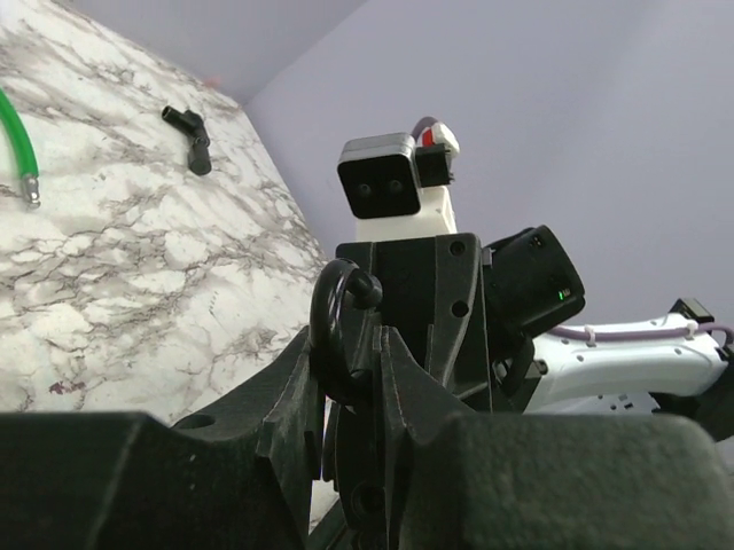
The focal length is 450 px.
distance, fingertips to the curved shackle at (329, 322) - 34 mm
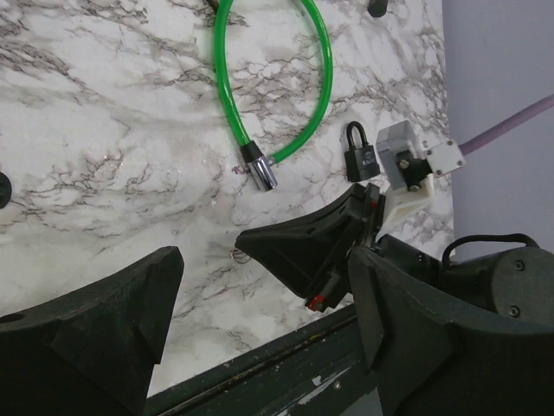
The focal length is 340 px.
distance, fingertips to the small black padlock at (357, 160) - 378 mm
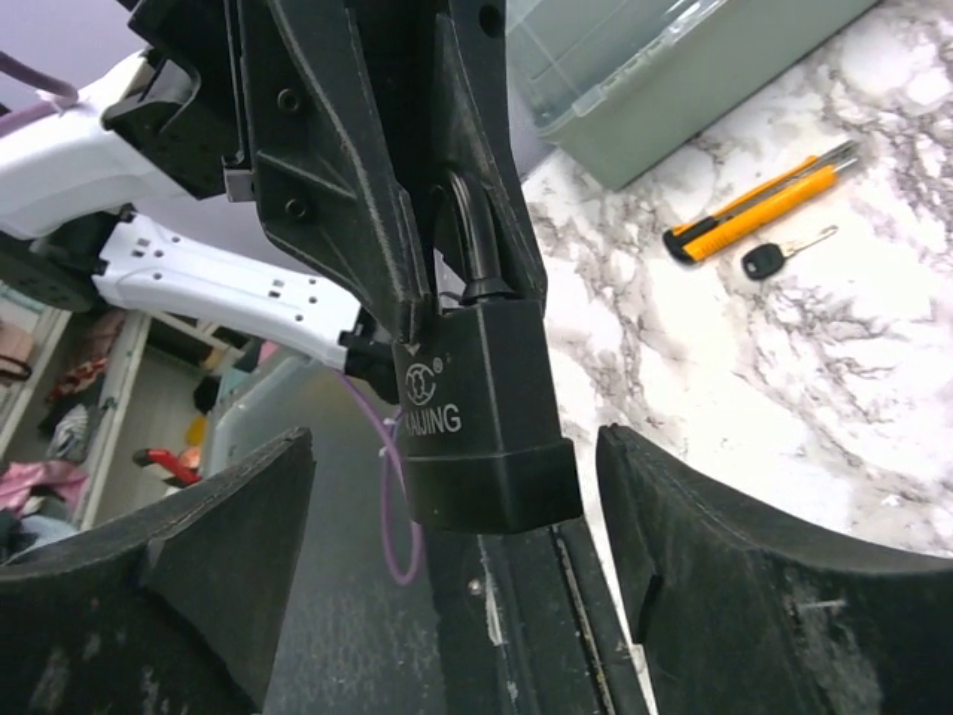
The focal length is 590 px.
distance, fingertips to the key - 352 mm
